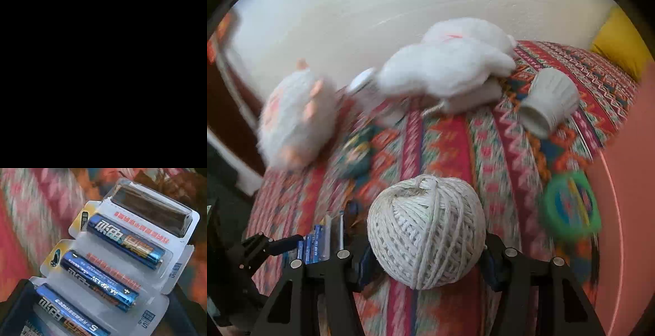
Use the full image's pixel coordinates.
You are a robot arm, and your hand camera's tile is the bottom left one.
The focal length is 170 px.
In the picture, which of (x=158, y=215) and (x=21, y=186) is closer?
(x=158, y=215)

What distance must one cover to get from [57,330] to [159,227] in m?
0.088

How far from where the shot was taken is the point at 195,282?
123 mm

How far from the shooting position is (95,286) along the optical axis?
90mm

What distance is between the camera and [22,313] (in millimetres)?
81

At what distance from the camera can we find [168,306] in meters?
0.089

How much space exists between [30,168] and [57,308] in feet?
0.476

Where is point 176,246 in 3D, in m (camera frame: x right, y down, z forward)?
(0.044, -0.002, 0.097)

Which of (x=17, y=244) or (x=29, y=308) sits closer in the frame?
(x=29, y=308)

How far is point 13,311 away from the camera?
0.072 meters

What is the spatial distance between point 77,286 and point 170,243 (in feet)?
0.194

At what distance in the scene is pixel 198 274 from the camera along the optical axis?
124 millimetres

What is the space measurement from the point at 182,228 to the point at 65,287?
0.080 m

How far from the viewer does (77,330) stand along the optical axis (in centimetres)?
8.5

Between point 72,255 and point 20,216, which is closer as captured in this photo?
point 72,255

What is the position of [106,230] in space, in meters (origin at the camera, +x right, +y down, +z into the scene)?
(0.002, -0.013, 0.099)

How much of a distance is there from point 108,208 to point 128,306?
0.203 feet

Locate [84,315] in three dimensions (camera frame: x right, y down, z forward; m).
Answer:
(-0.010, 0.035, 0.089)

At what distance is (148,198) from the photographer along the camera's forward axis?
0.107 metres

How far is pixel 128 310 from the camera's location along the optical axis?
0.088 meters

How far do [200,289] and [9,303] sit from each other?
134mm
